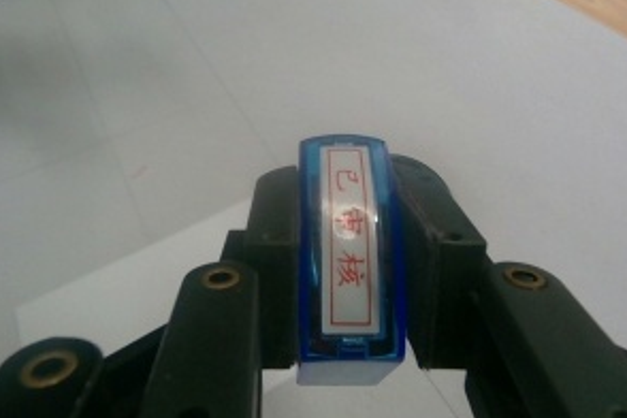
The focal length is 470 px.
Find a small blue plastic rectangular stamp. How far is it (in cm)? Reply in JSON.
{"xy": [350, 239], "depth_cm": 8.8}
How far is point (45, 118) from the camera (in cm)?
34.2
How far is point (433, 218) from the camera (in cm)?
8.1
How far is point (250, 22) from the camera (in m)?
0.41
